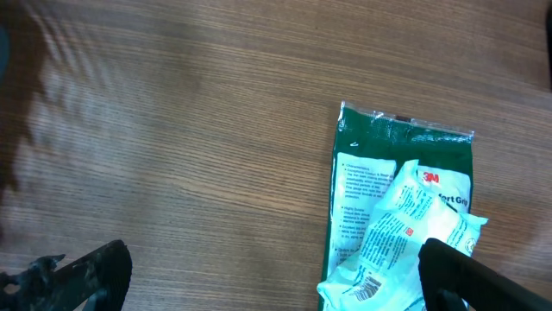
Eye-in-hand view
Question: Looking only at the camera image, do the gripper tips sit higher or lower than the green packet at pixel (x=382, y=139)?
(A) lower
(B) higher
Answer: A

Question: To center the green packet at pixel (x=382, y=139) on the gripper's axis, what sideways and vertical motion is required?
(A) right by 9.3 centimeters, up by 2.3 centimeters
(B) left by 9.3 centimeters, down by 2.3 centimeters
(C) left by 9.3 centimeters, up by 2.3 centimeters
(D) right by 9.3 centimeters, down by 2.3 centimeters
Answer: D

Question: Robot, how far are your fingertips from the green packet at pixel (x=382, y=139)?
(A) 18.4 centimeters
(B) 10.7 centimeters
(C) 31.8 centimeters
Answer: A

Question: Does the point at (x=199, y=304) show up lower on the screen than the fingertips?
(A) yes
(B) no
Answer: A

